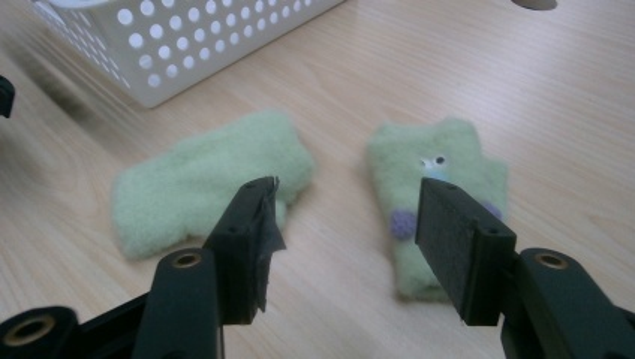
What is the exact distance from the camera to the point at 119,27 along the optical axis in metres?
0.197

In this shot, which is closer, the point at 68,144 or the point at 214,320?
the point at 214,320

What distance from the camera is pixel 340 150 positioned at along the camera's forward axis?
0.743 ft

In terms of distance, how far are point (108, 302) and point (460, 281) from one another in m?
0.172

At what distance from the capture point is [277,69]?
0.923 feet

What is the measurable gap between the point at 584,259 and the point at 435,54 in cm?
20.0

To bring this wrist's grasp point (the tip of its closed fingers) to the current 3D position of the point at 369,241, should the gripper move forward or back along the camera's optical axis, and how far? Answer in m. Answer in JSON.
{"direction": "forward", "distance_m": 0.073}

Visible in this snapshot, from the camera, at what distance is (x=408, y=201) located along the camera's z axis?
173mm

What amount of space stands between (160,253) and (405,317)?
0.135 meters

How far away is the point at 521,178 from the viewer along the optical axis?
0.692ft

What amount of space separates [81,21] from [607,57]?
1.365 ft

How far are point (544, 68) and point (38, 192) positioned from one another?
1.303 feet

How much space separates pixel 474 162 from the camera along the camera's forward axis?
182mm

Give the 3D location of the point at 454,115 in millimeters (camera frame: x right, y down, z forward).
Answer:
(104, -48, 245)

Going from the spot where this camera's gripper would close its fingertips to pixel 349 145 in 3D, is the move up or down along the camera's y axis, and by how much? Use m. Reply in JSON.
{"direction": "up", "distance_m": 0.030}

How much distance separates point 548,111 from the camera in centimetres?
24.9

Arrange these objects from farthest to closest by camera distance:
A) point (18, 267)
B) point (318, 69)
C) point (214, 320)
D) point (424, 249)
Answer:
point (318, 69) > point (18, 267) > point (424, 249) > point (214, 320)

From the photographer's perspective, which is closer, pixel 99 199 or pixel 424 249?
pixel 424 249

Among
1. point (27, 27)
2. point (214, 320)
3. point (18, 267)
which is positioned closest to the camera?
point (214, 320)

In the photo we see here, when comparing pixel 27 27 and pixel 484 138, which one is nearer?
pixel 484 138

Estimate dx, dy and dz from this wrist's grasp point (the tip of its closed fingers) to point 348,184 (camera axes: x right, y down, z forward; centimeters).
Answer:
(1.1, -0.3, 9.7)

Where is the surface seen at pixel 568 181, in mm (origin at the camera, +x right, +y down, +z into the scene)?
(163, 2, 209)

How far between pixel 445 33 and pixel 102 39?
28.6cm

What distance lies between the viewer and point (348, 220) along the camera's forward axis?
7.62 inches

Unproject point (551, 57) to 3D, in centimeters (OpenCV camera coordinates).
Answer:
(21.0, -10.9, 28.9)

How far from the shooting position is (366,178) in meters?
0.212

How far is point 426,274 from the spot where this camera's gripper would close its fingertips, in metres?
0.071
